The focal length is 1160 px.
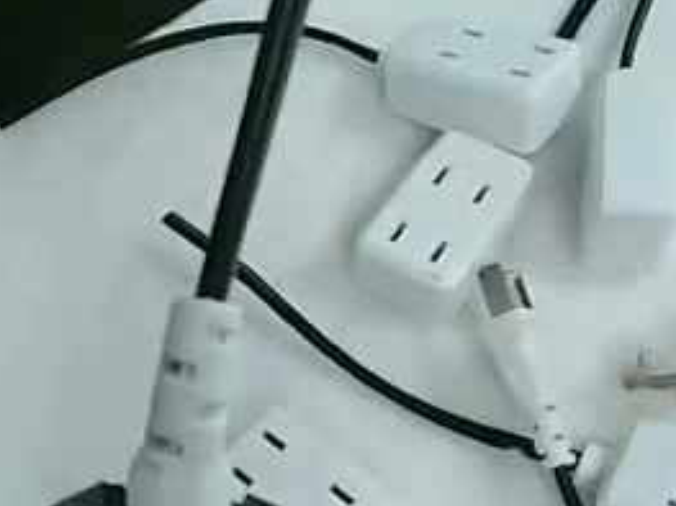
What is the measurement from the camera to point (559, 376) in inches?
11.97

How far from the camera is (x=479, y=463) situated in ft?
0.96

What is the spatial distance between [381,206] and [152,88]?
8.4cm

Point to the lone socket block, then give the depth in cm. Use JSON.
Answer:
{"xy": [340, 502], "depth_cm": 28.8}

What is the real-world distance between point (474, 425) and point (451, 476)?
14mm

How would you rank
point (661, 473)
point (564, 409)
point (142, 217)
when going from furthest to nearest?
1. point (142, 217)
2. point (564, 409)
3. point (661, 473)

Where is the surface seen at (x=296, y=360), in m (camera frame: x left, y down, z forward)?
(0.011, 0.029, 0.311)

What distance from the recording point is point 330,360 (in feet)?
1.02

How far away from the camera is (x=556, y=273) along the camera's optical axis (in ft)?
1.05

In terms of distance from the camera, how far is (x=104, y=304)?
0.32 m

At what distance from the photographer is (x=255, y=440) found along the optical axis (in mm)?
297

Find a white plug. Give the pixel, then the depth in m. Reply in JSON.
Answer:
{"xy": [186, 443], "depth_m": 0.124}

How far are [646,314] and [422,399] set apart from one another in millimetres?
63

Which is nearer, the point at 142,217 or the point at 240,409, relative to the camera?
the point at 240,409

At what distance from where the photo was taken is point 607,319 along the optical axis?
31.1 centimetres

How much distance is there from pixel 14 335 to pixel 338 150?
4.25 inches

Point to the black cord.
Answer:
(271, 78)

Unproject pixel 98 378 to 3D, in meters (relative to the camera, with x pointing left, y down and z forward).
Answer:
(0.065, 0.034, 0.312)

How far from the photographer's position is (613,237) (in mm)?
300

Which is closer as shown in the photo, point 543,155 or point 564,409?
point 564,409
